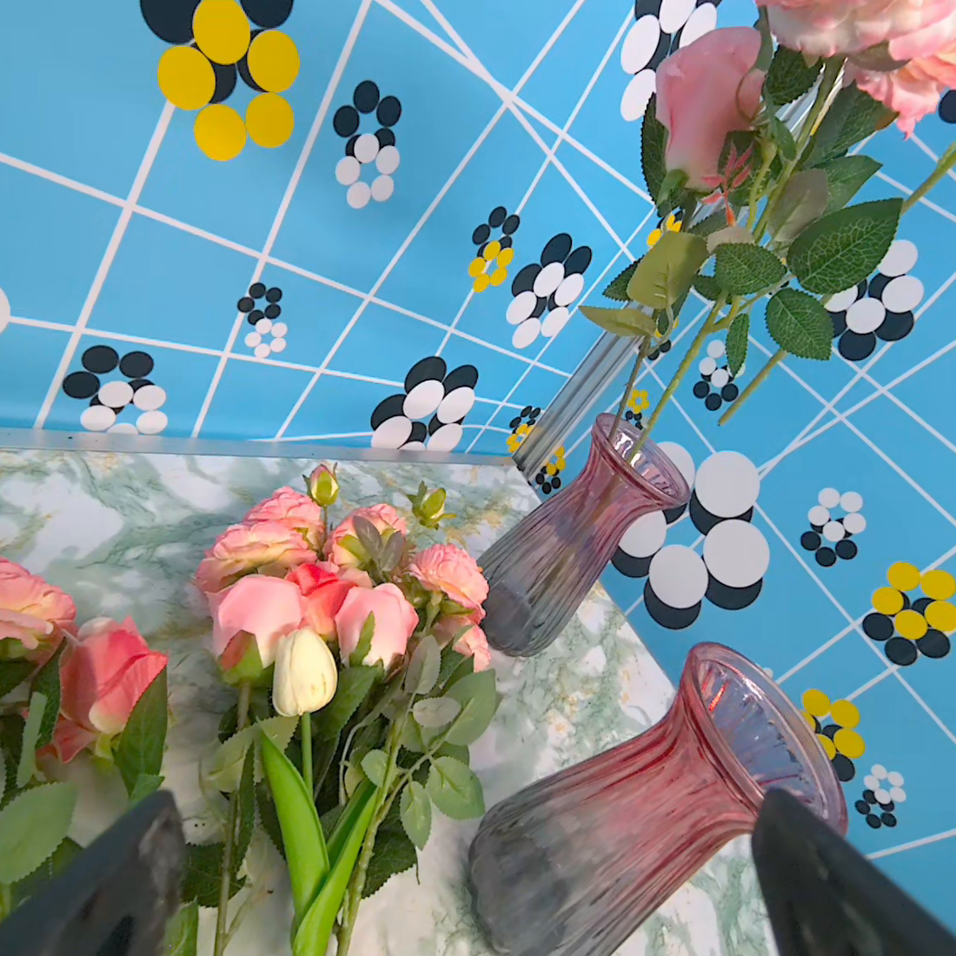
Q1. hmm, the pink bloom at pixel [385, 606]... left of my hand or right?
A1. Left.

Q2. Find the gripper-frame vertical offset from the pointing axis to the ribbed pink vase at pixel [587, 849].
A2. 22.4 centimetres down.

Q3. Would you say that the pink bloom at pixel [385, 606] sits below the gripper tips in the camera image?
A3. No.

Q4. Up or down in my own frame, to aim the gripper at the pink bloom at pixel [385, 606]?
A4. Down.

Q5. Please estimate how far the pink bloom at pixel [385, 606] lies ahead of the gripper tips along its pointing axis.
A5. 25.3 centimetres.

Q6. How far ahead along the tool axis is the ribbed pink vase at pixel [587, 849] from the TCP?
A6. 14.2 centimetres.

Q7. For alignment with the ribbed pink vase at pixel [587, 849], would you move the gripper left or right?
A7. Right.

